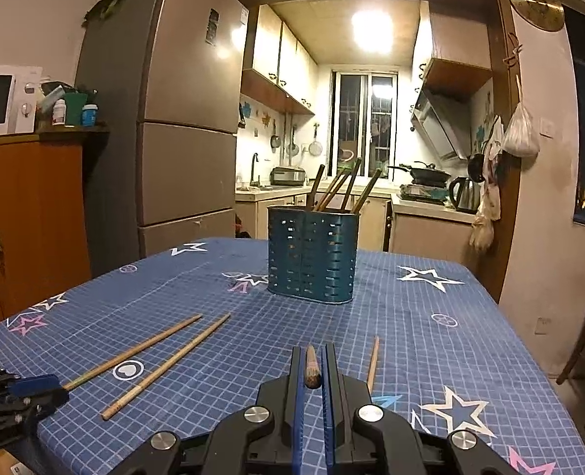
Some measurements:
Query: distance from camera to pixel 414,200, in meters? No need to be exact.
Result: 2.06 m or so.
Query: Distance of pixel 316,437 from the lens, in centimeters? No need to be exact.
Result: 20 cm, roughly.
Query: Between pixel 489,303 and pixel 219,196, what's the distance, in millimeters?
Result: I get 1117 mm.
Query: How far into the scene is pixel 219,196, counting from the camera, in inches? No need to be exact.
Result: The depth is 51 in.
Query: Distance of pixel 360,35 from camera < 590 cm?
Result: yes
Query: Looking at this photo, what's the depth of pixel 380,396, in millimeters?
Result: That's 248 mm.
